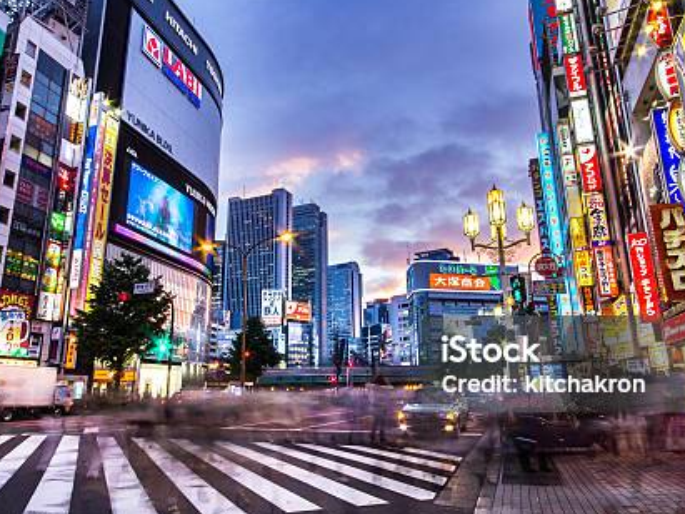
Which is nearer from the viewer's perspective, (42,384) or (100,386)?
(42,384)

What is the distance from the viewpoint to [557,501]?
740cm

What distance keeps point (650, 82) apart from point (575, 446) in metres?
17.3

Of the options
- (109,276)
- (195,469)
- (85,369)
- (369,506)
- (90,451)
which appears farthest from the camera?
(85,369)

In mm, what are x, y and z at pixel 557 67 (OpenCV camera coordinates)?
(17673, -15589, 41705)

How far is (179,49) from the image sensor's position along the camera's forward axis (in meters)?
75.3

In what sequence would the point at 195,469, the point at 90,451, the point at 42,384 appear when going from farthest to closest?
the point at 42,384 > the point at 90,451 > the point at 195,469

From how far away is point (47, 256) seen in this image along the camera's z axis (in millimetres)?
43134

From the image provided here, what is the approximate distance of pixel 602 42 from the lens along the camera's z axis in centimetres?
2856

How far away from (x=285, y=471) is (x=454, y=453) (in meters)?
5.20

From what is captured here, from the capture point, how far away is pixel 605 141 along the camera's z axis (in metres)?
29.1

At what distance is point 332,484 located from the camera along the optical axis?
887cm

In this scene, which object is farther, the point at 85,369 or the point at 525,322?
the point at 85,369

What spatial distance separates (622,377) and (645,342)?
47.6 ft

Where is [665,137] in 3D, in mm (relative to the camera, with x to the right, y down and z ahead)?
(11091, -4097, 17521)

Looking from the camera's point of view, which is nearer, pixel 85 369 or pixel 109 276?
pixel 109 276

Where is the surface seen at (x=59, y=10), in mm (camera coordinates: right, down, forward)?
(-29493, -25550, 51203)

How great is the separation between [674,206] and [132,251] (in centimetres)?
5500

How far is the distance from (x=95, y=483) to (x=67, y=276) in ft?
136

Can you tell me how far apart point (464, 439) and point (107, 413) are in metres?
23.4

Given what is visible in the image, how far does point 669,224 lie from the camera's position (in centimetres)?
1726

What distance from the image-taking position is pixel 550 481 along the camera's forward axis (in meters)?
8.99

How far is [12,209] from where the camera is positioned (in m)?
40.7
